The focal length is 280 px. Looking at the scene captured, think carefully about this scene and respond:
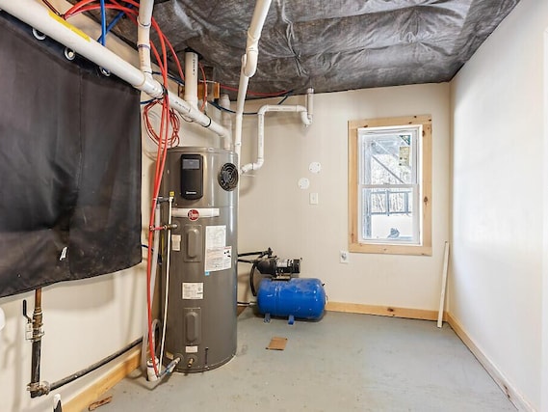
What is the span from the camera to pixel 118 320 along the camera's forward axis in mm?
1899

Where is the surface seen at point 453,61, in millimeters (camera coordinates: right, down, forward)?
(1472, -1185, 2245)

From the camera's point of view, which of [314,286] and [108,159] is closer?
[108,159]

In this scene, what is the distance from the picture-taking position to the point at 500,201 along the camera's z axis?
1.72 m

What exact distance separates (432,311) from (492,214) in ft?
4.26

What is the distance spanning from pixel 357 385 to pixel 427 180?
1946 mm

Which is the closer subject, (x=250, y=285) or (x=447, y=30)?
(x=447, y=30)

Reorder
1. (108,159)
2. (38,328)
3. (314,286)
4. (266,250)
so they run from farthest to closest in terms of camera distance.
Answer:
1. (266,250)
2. (314,286)
3. (108,159)
4. (38,328)

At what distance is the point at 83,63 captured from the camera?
1432mm

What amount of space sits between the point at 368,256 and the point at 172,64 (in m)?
2.52

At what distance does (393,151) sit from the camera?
9.58 feet

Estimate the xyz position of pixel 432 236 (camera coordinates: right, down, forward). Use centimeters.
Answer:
(156, 30, 270)

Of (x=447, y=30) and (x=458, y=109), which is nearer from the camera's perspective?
(x=447, y=30)

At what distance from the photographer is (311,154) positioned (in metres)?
3.02

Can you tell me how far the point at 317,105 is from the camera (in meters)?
3.00

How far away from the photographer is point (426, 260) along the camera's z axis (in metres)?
2.71

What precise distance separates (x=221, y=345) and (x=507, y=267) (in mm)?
1907

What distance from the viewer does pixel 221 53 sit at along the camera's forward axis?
2.16 meters

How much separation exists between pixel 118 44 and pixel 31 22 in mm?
875

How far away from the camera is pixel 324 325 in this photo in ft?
8.54

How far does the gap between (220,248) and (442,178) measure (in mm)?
2215

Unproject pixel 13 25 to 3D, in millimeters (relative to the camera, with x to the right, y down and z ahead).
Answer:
(-1007, -700, 1134)

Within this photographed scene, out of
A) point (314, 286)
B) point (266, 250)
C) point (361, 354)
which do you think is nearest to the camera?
point (361, 354)
